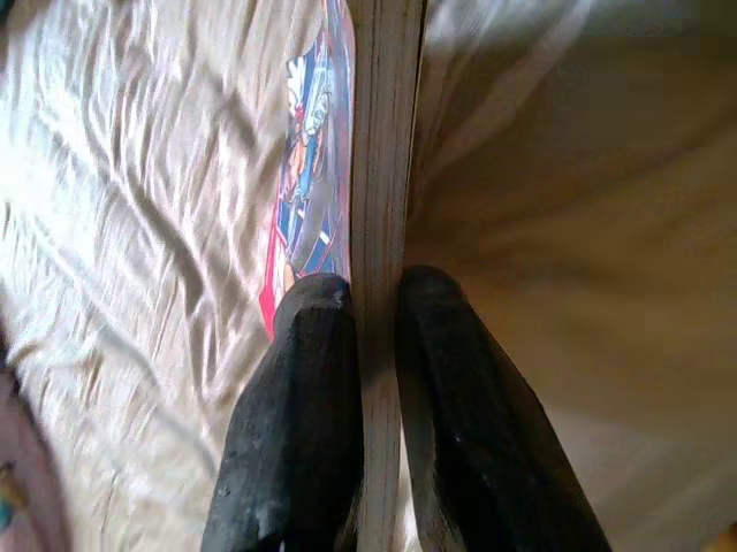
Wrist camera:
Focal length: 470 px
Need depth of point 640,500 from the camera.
Approx. 18.2 centimetres.

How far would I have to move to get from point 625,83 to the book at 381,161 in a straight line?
Approx. 12.8 centimetres.

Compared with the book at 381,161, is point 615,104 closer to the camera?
No.

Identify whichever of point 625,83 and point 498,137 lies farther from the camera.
Point 498,137.

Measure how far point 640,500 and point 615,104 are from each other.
Approx. 15.5 centimetres.

